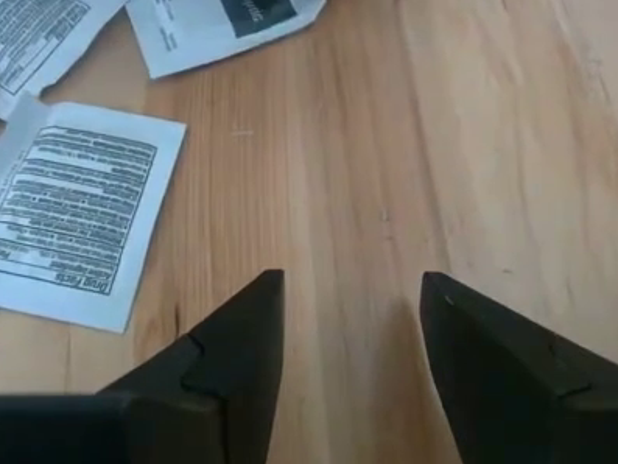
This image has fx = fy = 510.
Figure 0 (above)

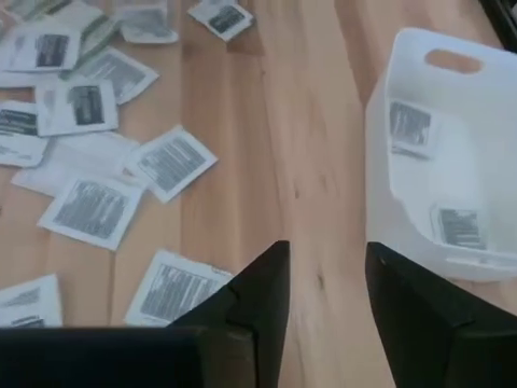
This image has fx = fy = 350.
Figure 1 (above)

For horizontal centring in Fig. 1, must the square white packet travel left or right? right
